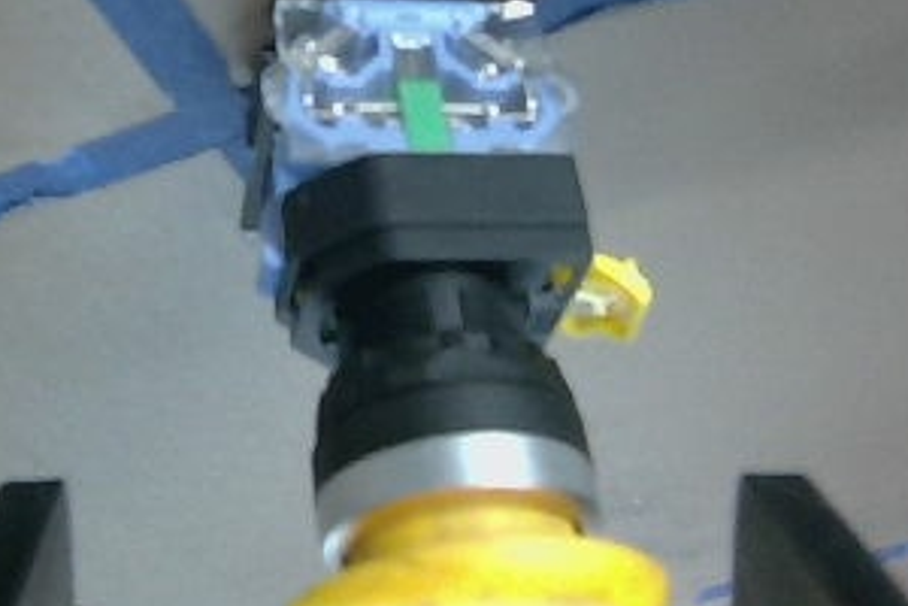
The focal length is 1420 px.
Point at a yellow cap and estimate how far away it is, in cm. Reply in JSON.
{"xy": [473, 595], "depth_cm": 12.9}
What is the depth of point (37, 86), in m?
0.185
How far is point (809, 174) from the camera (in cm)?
21.8
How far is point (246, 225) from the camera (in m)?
0.189
